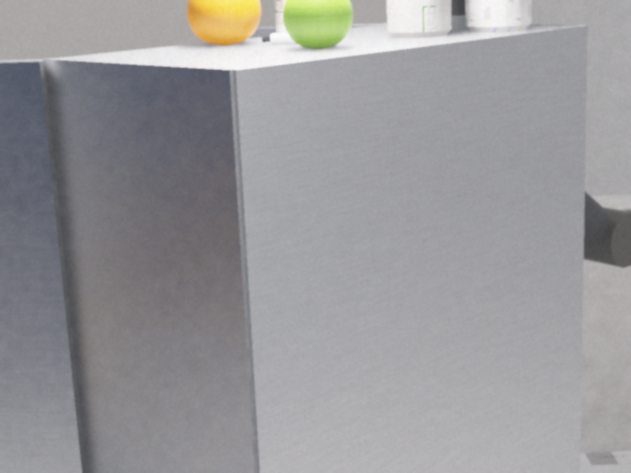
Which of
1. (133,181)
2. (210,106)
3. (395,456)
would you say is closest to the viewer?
(210,106)

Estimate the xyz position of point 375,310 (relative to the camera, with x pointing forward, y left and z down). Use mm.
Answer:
(981, -53, 67)

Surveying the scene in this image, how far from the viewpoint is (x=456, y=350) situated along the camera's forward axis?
1.076 m

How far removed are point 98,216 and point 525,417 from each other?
508 millimetres

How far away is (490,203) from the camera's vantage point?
1.079 metres

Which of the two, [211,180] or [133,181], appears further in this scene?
[133,181]

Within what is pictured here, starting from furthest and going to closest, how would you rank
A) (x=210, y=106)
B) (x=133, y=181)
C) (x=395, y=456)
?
(x=395, y=456) > (x=133, y=181) > (x=210, y=106)

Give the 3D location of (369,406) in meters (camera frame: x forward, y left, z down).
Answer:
(0.995, -0.049, 0.154)

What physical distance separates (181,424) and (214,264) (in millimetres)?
169

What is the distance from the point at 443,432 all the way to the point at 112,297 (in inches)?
13.71

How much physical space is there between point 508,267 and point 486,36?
0.769 ft

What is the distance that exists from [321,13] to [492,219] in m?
0.277

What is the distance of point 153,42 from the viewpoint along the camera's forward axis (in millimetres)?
4193

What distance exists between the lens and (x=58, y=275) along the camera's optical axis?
105.6 cm

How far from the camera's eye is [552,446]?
1228 mm

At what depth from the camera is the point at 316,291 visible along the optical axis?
925 millimetres

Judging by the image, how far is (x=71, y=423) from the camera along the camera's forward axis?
1.094 m

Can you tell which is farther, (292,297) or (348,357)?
(348,357)

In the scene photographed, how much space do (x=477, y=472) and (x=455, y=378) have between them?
118mm

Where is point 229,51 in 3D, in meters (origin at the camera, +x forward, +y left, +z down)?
(1.012, 0.080, -0.171)

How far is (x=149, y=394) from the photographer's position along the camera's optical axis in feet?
3.285

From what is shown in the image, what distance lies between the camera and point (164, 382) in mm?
980
